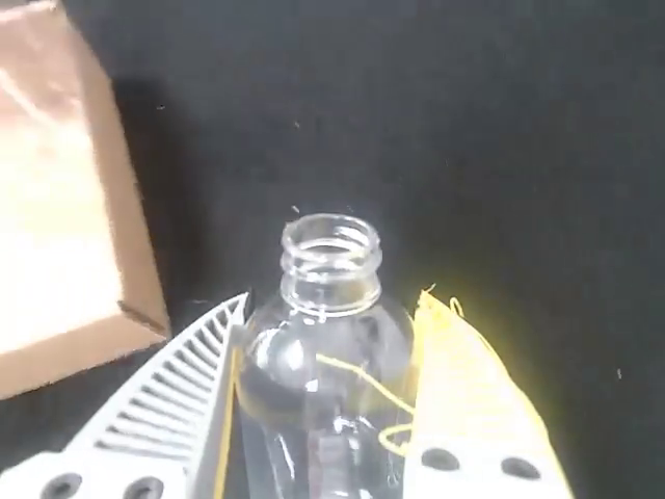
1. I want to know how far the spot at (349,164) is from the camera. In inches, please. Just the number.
9.9
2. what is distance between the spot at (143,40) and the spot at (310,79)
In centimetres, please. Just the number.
11.5
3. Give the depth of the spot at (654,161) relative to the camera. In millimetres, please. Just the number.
239
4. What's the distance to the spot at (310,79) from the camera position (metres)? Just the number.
0.279
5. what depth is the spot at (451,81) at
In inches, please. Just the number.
10.6
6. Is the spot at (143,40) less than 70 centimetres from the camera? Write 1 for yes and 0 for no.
1
